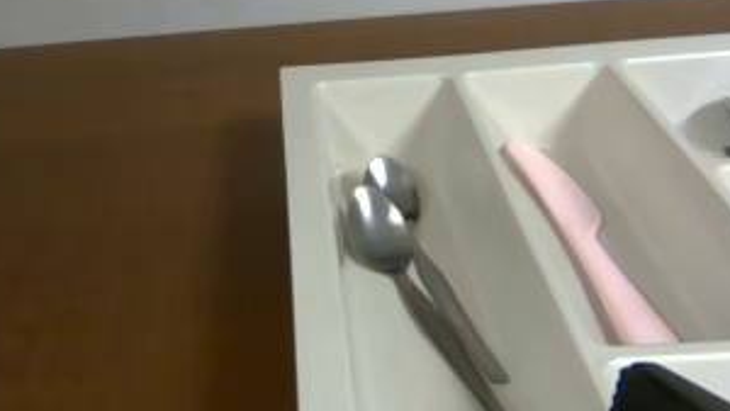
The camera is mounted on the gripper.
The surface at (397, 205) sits 15.3 inches from the camera.
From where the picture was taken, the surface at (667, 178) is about 14.8 inches away.
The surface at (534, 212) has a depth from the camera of 16.1 inches.
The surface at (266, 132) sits 19.0 inches from the camera.
